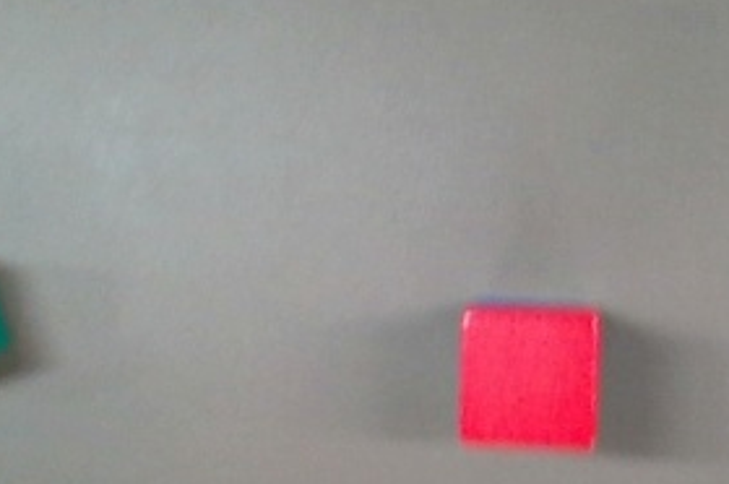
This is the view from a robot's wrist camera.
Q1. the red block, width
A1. 5 cm

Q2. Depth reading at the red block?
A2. 38 cm

